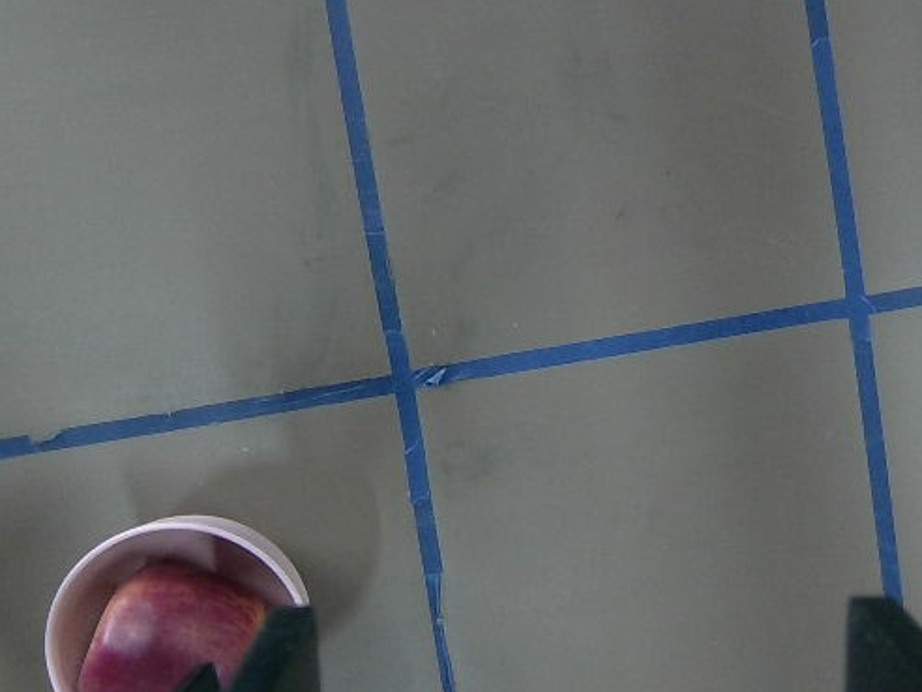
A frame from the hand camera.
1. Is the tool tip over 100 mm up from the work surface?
yes
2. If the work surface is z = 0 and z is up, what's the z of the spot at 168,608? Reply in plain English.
Relative to the work surface, the height of the spot at 168,608 is 57 mm.
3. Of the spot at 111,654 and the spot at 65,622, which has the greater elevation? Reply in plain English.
Of the spot at 111,654 and the spot at 65,622, the spot at 111,654 is higher.
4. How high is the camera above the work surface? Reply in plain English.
The lens's height over the work surface is 440 mm.
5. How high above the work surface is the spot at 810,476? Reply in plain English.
Relative to the work surface, the height of the spot at 810,476 is 0 mm.
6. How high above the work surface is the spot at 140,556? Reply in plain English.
Relative to the work surface, the height of the spot at 140,556 is 22 mm.
